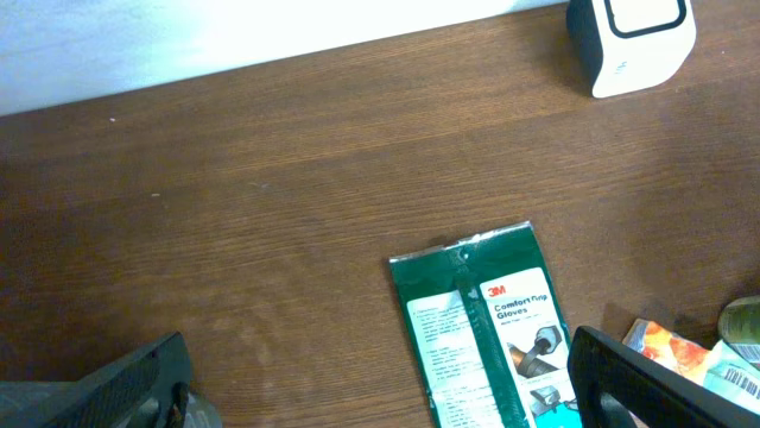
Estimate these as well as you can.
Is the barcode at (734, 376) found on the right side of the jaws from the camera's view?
yep
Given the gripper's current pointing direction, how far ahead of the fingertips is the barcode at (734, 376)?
146 millimeters
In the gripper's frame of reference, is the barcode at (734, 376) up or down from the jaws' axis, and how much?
177 millimeters down
